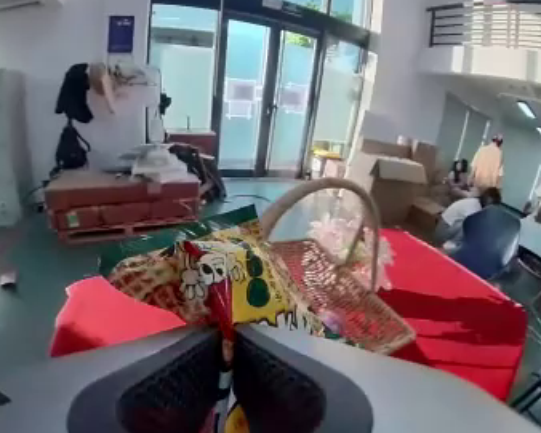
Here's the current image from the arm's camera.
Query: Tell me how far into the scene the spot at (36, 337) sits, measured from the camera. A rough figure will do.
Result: 86 centimeters.
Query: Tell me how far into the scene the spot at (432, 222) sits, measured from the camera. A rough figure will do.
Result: 285 centimeters.
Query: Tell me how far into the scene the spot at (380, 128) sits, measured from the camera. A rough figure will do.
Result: 318 centimeters.
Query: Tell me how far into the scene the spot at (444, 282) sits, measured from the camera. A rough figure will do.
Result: 68 centimeters.
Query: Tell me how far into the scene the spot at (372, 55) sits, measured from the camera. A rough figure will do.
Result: 341 centimeters.
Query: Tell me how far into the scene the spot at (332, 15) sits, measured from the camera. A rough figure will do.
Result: 308 centimeters.
